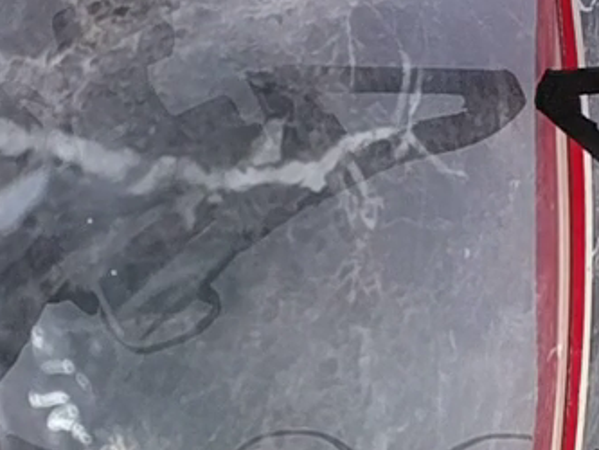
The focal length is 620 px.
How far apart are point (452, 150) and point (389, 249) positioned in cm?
5.2

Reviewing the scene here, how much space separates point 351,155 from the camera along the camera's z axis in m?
0.155

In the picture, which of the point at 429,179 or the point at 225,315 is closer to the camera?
the point at 225,315

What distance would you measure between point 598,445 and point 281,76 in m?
0.490

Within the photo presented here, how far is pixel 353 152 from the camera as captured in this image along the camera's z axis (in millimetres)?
156

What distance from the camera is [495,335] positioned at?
0.242m

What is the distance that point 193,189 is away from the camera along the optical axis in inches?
4.52

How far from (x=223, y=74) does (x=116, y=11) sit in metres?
0.028

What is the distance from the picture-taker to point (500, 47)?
0.785 feet

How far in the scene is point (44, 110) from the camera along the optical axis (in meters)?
0.090

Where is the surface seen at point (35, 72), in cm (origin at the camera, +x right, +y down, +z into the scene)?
(-4.1, -2.4, 8.8)

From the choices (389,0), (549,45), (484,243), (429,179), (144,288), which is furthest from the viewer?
(549,45)

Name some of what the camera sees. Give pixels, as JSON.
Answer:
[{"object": "clear sheet", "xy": [240, 243]}]

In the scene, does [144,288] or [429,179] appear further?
[429,179]

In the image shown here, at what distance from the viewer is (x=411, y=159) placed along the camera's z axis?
0.590ft

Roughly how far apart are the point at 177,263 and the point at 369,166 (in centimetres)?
6.8

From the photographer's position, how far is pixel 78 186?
3.75 inches

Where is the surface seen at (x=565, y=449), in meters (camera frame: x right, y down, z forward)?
(0.151, 0.127, 0.313)
